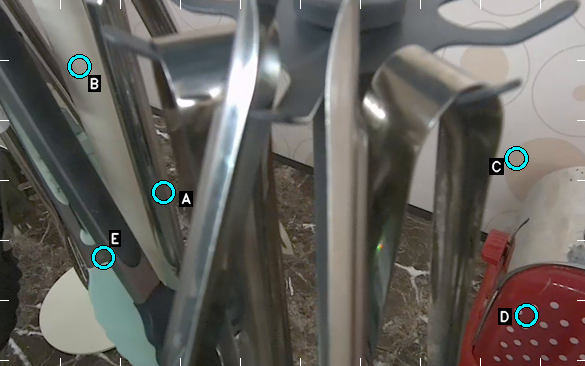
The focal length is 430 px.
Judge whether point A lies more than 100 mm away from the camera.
Yes.
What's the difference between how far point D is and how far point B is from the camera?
Around 121 mm deeper.
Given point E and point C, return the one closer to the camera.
Point E is closer to the camera.
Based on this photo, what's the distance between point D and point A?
292 mm
